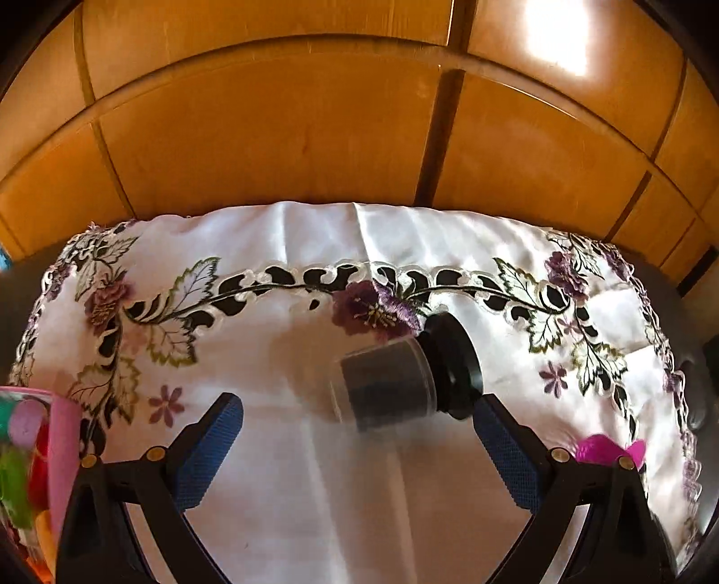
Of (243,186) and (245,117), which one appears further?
(243,186)

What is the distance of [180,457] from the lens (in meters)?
0.06

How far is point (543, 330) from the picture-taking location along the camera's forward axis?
0.608 feet

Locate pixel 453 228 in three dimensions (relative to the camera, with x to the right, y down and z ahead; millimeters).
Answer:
(91, -81, 242)

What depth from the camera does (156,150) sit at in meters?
0.20

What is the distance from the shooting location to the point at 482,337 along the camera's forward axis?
0.586 ft

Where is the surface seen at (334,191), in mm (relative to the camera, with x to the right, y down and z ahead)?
(-26, -137, 288)

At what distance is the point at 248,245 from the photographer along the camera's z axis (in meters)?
0.21

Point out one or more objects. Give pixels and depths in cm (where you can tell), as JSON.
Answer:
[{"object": "table stand polished wooden panels", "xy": [279, 135], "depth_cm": 22.4}, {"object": "tray", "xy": [65, 454]}, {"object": "cloth", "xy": [288, 494], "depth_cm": 11.5}, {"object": "jar", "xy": [387, 389], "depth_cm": 11.5}]

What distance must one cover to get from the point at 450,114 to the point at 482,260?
0.506ft

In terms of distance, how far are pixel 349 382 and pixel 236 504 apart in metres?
0.09

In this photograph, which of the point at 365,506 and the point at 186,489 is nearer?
the point at 186,489

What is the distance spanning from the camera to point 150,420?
0.12 m

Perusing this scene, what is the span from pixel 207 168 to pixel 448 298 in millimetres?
278

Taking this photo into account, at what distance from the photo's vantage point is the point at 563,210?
302mm

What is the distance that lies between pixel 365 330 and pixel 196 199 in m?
0.26

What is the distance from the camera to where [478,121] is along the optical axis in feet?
0.70
